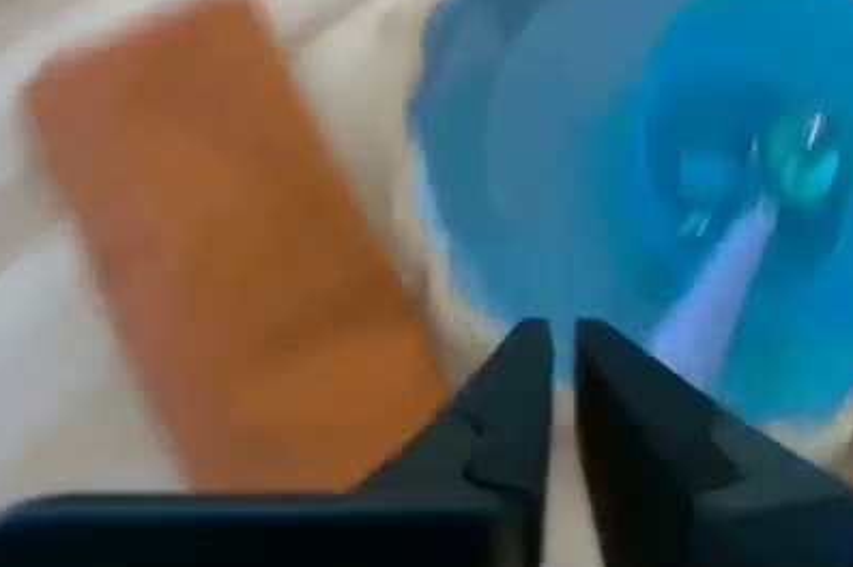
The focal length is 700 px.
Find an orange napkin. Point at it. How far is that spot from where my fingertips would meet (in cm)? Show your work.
Where the fingertips would meet: pixel (574, 356), depth ≈ 11.0 cm
Orange napkin: pixel (269, 323), depth ≈ 20.1 cm
Forward = object depth − fingertip depth = 20.1 − 11.0 = 9.1 cm
Right of the fingertips ≈ -8.0 cm
Down from the fingertips ≈ 0.6 cm
Total distance = √(forward² + right² + down²) = √(9.1² + (-8.0)² + 0.6²) = 12.1 cm
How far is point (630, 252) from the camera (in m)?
0.24
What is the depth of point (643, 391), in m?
0.08
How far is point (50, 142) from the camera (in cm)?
20.9
